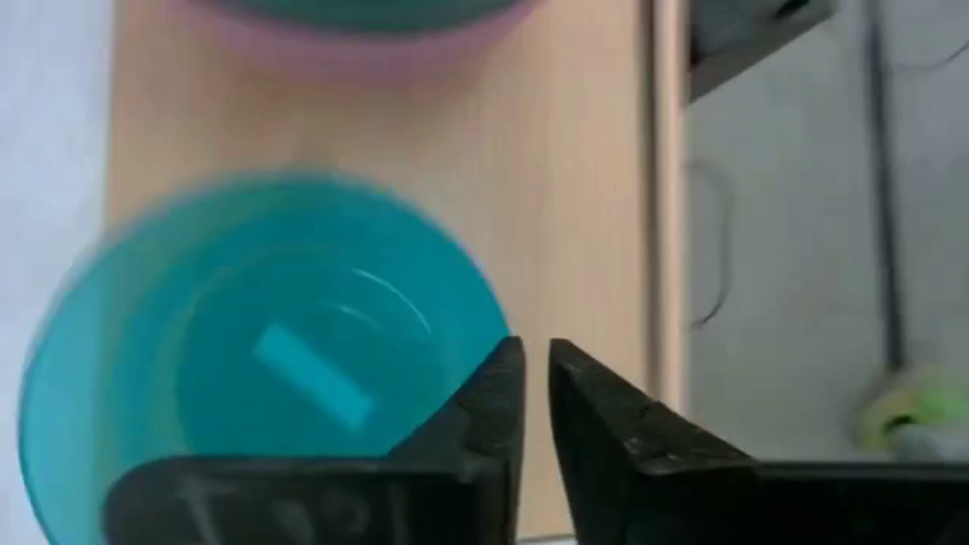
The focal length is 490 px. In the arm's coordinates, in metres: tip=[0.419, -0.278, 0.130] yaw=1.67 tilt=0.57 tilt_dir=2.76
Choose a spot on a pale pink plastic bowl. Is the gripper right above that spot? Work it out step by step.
Pale pink plastic bowl: at (330, 55)
Going straight down, the gripper lands at: (462, 352)
Gap right in the picture ≈ -0.050 m
Gap up in the picture ≈ 0.112 m
Picture right, in the arm's axes = (cos(yaw), sin(yaw)) = (cos(1.67), sin(1.67)) = (-0.099, 0.995)
Picture up, in the arm's axes = (-sin(yaw), cos(yaw)) = (-0.995, -0.099)
Move = gap right × picture right + gap up × picture up = -0.050 × (-0.099, 0.995) + 0.112 × (-0.995, -0.099) = (-0.106, -0.061) m
Target = tip + move = (0.419, -0.278) + (-0.106, -0.061) = (0.313, -0.339) m
Distance to move = √((-0.106)² + (-0.061)²) = 0.122 m
Lined up (within 0.02 m)? 0.122 ≥ 0.02, so no
